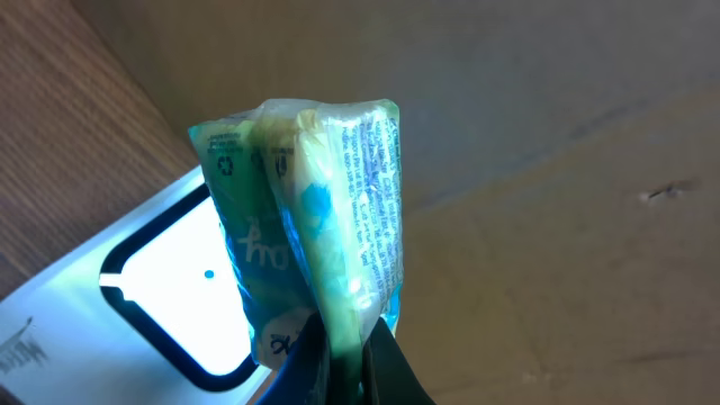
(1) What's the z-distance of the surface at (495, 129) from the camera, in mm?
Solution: Somewhere near 188 mm.
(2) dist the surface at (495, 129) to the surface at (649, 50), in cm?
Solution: That's roughly 6.8 cm.
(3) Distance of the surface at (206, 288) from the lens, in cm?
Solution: Roughly 14.8 cm from the viewpoint.
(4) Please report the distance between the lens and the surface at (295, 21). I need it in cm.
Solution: Close to 20.6 cm.
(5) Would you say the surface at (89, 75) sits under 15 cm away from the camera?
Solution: no
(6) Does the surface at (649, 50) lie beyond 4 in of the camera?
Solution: yes
